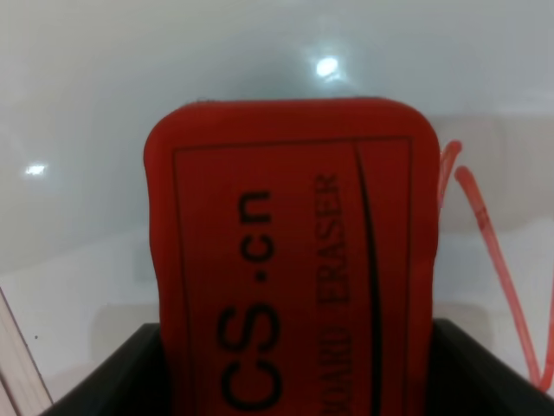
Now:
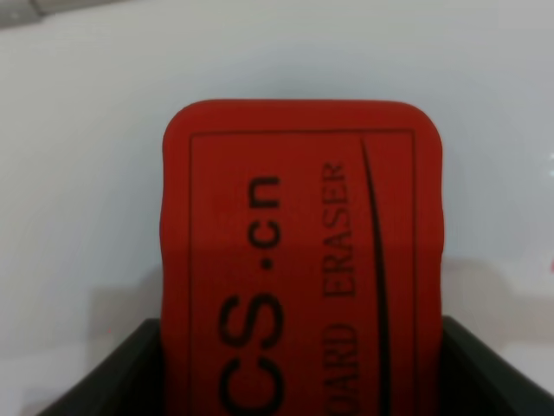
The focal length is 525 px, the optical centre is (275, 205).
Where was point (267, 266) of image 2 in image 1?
moved
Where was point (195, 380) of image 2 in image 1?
moved
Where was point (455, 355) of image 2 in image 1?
on the gripper
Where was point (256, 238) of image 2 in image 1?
moved
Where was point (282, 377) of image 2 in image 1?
moved
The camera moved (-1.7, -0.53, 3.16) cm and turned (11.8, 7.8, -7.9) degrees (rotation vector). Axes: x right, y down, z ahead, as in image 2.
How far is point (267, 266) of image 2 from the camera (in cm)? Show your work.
Match in image 1: it moved, so can't triangulate
Depth ≈ 9.2 cm
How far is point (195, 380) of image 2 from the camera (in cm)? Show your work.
Match in image 1: it moved, so can't triangulate
Depth ≈ 9.3 cm
